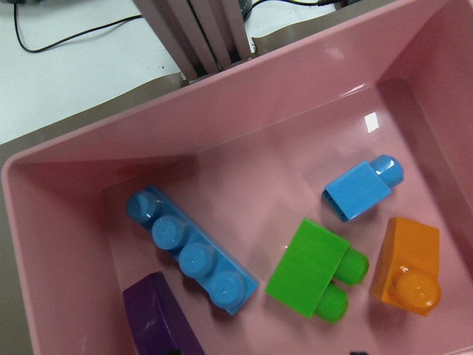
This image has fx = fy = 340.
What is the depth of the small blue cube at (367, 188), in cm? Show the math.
Real size: about 3.2 cm
Endpoints: (353, 167), (377, 203)
Apparent size = sqrt((377 - 353)^2 + (203 - 167)^2) = 43 px
Depth = focal length * real size / apparent size = 340 * 3.2 / 43 = 25.3 cm
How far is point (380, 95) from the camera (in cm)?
29.9
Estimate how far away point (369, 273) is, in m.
0.275
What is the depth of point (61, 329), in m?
0.231
